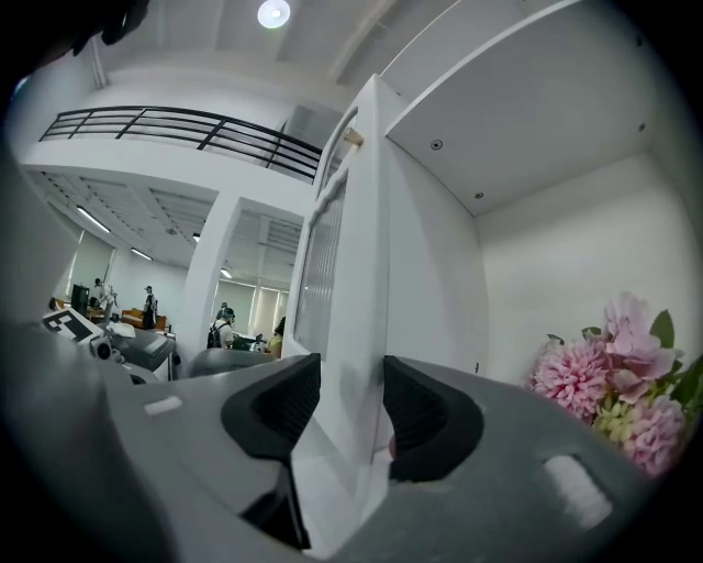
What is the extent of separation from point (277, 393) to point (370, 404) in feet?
0.221

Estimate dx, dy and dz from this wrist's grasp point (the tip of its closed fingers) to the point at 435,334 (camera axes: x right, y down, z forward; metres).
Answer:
(0.078, -0.005, 0.023)

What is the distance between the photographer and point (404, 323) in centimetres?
11.6

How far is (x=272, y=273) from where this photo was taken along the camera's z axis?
4.030 metres

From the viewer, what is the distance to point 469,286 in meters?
0.170

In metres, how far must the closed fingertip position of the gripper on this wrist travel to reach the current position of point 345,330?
0.019

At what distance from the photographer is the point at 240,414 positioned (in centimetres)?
3.7

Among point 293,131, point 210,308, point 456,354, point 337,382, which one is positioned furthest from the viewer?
point 293,131

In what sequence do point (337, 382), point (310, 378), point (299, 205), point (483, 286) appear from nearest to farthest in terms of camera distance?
point (310, 378)
point (337, 382)
point (483, 286)
point (299, 205)

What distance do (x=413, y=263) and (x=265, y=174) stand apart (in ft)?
6.216

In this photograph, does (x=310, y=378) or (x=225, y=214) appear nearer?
(x=310, y=378)

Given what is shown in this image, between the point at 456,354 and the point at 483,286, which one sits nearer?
the point at 456,354

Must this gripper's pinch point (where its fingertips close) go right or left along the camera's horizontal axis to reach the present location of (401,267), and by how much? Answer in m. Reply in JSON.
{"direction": "right", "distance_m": 0.048}

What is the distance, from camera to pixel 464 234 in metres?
0.186

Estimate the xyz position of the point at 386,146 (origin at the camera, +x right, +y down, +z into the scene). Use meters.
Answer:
(0.037, -0.143, 0.150)

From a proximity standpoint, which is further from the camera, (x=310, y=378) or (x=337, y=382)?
(x=337, y=382)

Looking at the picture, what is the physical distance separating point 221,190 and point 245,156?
0.842 metres

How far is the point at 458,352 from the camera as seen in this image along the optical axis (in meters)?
0.144

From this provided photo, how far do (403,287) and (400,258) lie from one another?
2.4 cm

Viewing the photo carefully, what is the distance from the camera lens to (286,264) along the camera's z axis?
11.194 feet

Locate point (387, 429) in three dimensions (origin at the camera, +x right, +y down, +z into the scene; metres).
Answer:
(0.024, 0.105, 0.091)

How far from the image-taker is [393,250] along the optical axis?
5.09 inches

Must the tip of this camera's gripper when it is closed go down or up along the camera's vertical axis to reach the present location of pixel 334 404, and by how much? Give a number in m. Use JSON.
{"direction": "down", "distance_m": 0.043}

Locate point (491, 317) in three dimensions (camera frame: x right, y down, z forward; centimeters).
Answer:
(21.9, 6.0, 21.3)

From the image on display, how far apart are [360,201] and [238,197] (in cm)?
167.8

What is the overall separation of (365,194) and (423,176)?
101 mm

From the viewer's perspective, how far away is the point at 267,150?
5.550ft
